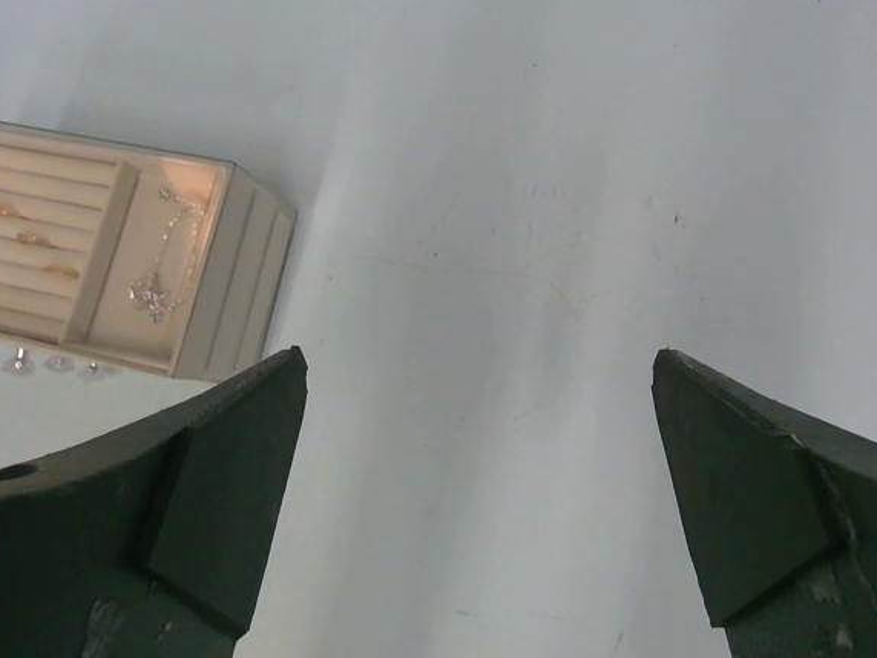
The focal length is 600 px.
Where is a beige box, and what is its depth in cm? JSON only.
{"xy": [137, 258], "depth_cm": 38.7}
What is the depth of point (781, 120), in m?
0.439
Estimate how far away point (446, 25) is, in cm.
48.5
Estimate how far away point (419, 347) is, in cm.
43.7
